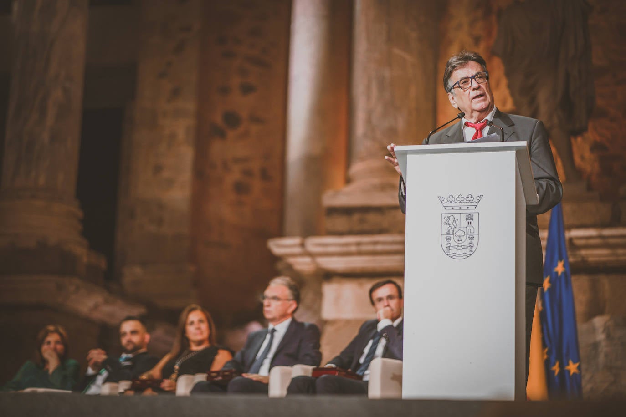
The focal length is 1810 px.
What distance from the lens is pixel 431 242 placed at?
5391 mm

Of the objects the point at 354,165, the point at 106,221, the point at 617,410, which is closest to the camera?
the point at 617,410

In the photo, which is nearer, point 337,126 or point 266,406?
point 266,406

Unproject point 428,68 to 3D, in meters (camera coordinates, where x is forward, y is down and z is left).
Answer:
(14.66, -1.14, -0.93)

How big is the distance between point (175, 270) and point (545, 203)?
47.2 feet

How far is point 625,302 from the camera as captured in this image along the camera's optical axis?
12.0 meters

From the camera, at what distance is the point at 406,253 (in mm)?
5391

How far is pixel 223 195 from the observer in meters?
21.3

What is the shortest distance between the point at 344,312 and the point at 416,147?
7.80m

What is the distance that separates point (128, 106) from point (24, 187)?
7.23 metres

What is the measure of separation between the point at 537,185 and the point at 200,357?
5758 millimetres

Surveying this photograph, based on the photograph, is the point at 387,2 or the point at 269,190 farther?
the point at 269,190

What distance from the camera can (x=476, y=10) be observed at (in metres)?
16.1

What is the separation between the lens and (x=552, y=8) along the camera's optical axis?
13883mm

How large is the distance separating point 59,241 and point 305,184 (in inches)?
102

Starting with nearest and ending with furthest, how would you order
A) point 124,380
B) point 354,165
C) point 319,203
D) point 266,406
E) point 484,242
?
point 266,406
point 484,242
point 124,380
point 354,165
point 319,203

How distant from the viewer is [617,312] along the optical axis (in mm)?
11937

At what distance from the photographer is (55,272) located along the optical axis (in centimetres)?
1565

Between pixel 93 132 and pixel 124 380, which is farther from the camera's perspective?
pixel 93 132

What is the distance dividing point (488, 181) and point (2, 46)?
61.0 ft

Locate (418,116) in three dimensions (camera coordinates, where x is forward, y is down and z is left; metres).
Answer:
(14.30, -0.73, -0.83)

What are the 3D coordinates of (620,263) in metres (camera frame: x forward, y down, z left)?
(12.16, 0.37, -2.07)

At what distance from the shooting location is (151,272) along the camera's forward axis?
65.9 feet
